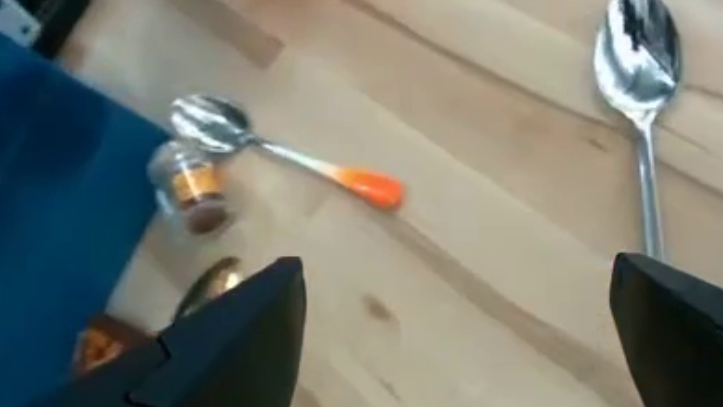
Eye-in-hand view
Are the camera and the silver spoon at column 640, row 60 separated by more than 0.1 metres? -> yes
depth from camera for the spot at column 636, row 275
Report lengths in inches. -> 4.1 inches
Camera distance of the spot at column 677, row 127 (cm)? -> 27.7 centimetres
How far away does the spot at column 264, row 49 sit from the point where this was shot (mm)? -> 412 millimetres
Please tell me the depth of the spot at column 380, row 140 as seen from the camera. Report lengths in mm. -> 354 millimetres
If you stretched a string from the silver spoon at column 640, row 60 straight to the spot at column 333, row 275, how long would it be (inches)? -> 7.8 inches
